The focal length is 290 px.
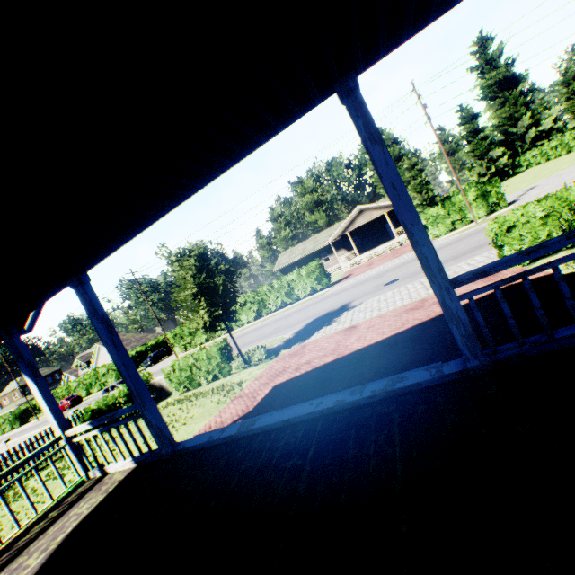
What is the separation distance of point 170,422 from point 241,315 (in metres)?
23.2

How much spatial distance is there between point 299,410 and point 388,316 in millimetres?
8081

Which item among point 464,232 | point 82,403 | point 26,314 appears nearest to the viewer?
point 26,314

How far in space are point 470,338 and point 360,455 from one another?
1.71 metres

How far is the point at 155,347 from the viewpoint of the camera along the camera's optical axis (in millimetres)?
56438

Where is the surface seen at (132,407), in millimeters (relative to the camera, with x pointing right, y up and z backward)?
(-2746, -2125, -5094)

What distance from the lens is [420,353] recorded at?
250 inches

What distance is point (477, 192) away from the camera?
23.9 metres

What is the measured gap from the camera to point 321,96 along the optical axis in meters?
3.13

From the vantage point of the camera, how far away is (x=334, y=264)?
43062mm

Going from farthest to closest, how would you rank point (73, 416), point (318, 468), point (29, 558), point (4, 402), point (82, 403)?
point (4, 402) → point (82, 403) → point (73, 416) → point (29, 558) → point (318, 468)

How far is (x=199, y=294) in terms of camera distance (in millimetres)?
12758

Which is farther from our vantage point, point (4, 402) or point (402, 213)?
point (4, 402)

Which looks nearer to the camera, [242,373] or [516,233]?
[516,233]

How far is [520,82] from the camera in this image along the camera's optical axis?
59.6 metres

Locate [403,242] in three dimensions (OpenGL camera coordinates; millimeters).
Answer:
(14151, 5519, -34969)

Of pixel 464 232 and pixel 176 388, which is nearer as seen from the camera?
pixel 176 388

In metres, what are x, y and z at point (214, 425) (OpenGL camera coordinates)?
(-2.03, -3.82, -7.96)

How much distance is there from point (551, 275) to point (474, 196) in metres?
20.2

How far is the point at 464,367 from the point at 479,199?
2609 cm

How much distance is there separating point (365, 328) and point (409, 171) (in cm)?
6139

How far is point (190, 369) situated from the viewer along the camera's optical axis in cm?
1502

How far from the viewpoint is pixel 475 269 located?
3.05 m
